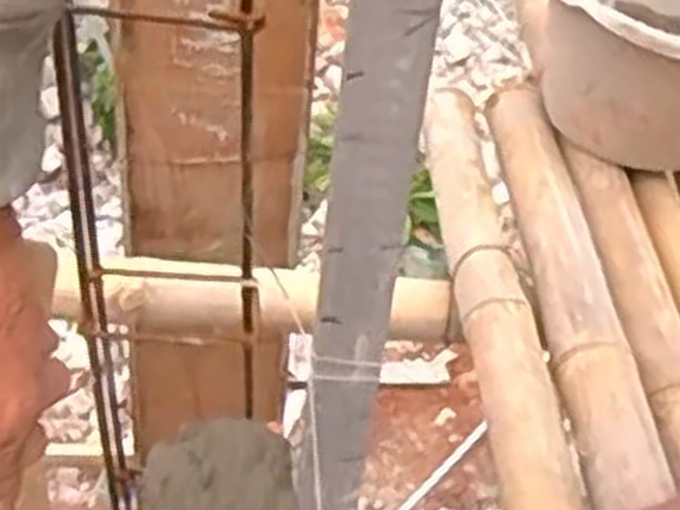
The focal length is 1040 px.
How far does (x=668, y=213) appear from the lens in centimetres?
113.8

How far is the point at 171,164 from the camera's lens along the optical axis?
1981 mm

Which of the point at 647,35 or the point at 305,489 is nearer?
the point at 305,489

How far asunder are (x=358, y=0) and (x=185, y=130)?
159.8 centimetres

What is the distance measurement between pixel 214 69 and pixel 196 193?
0.276 m

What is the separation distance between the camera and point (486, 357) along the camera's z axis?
37.03 inches

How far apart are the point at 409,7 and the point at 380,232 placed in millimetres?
122

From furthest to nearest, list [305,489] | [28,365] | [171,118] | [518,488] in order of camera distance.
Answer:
[171,118], [518,488], [305,489], [28,365]

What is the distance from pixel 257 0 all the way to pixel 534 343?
1.689ft

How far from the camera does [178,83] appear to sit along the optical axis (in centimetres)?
188.4

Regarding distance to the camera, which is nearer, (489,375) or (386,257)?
(386,257)

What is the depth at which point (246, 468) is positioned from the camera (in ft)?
2.148

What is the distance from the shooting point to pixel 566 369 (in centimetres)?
95.0

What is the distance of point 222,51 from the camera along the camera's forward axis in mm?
1880

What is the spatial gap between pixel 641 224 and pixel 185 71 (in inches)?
39.79

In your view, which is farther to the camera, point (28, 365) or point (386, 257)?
point (386, 257)

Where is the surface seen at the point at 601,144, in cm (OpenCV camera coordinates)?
(30.3, -13.0, 121.7)

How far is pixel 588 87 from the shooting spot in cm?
111.8

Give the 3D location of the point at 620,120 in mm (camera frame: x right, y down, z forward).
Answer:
(300, -144, 1117)

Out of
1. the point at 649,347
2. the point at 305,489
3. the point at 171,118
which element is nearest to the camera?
the point at 305,489

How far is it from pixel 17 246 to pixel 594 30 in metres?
0.851

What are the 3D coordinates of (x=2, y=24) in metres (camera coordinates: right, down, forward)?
(-0.107, -0.073, 0.320)

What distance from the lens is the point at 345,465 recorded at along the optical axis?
24.30 inches
